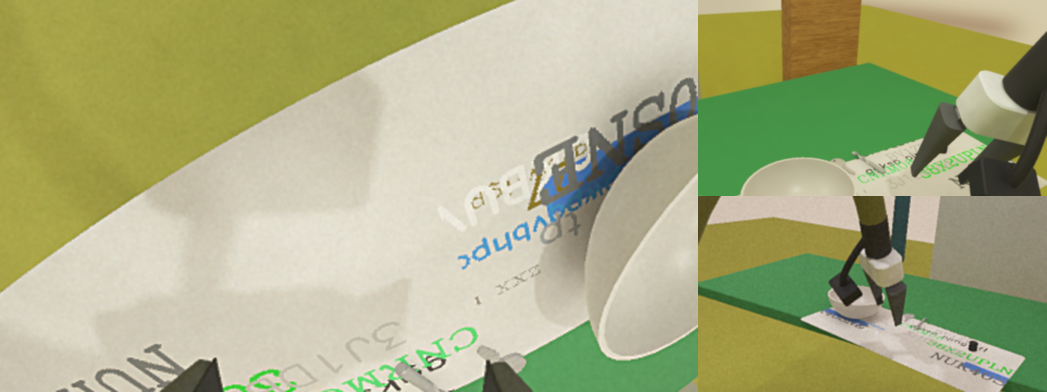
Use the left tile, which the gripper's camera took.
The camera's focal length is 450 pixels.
Query: Determine the lateral and vertical displacement of the end effector required to align it with the bowl at (x=695, y=229) in the gripper's frame.
A: 19.2 cm to the right; 0.6 cm up
B: 19.2 cm to the left; 0.6 cm up
Result: A
Query: can u tell if the drill bit at (x=425, y=384) is left or right of gripper
A: right
B: left
Result: A
Query: To center the gripper on the key at (x=512, y=358), go left or right?
A: left
B: right
Result: B
Query: Along the tool's pointing axis, how far past the tip is the key at (x=512, y=358)?
A: 13.7 cm
B: 19.5 cm
Result: A
